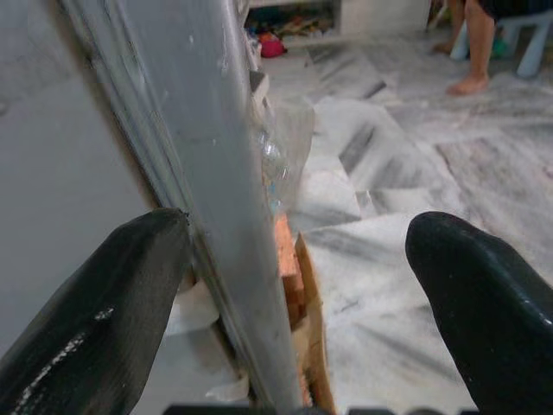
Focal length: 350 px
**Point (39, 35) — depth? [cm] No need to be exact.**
9

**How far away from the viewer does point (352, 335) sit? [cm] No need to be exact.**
85

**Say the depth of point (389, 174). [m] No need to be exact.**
1.23

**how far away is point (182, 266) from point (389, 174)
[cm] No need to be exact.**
121

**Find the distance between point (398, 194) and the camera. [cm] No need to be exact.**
115

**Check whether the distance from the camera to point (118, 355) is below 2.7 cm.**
no

